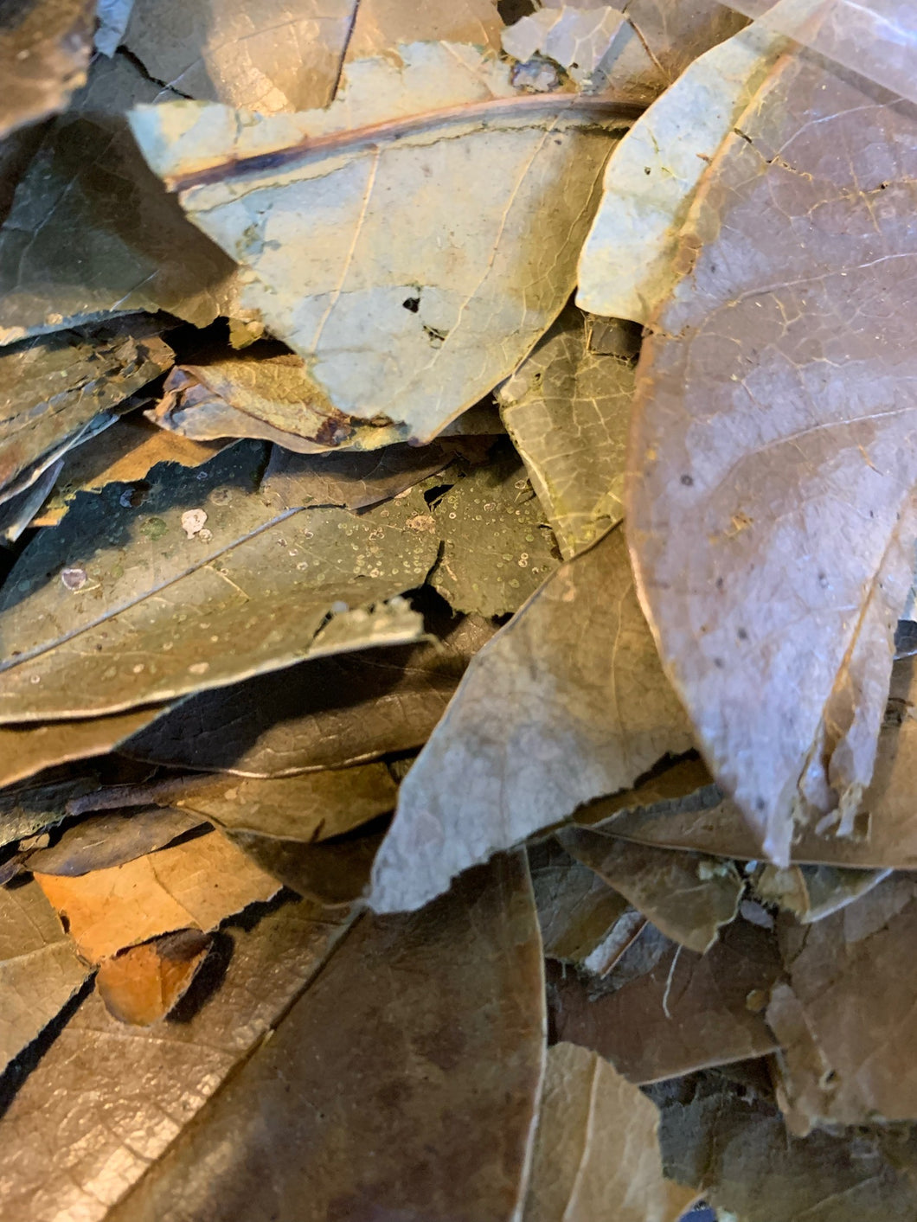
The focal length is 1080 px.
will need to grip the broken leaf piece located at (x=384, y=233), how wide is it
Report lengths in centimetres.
Roughly 3.0 centimetres
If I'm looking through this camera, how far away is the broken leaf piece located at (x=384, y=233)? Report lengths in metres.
Roughly 0.086 metres
